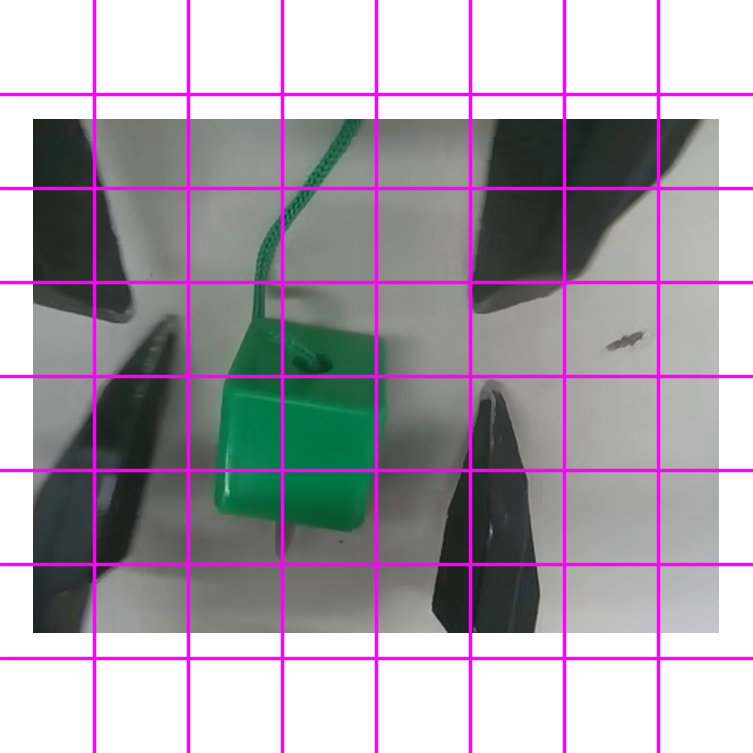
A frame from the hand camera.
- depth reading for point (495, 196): 3.1 inches.
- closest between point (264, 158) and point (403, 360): Point (264, 158).
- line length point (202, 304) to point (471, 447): 2.5 inches.
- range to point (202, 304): 4.6 inches.
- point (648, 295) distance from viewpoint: 4.6 inches.
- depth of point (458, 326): 4.7 inches.
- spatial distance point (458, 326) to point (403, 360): 0.5 inches.
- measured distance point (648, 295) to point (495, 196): 2.1 inches.
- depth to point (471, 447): 4.9 inches.
